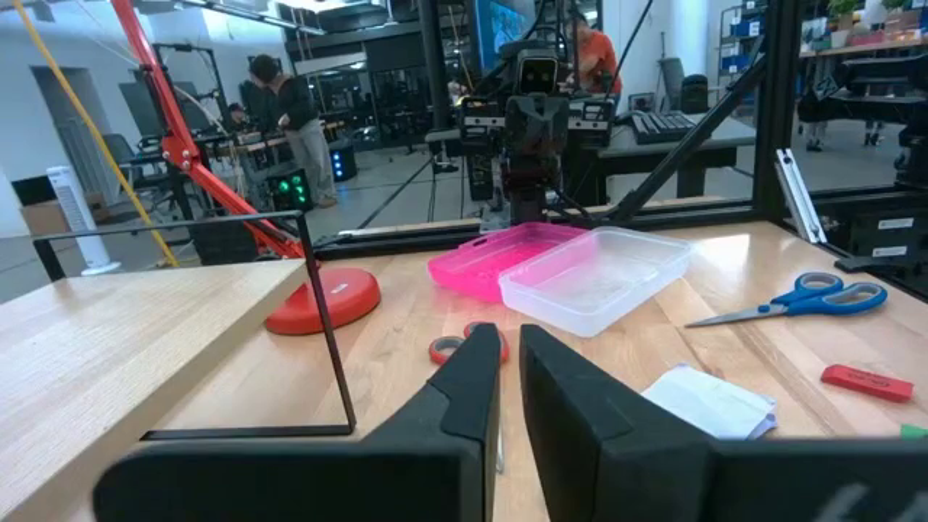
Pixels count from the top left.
From the tips of the fingers, how far forward along the approach axis is the red block at (843,376)?
[1] 20 cm [2] 42 cm

1

In this wrist-cam shot, is the red block at (843,376) on the left or the right side of the fingers?
[1] left [2] right

2

How far vertically does the red block at (843,376) sit from the gripper's forward line, in the gripper's own frame?
[1] up by 14 cm [2] down by 14 cm

2

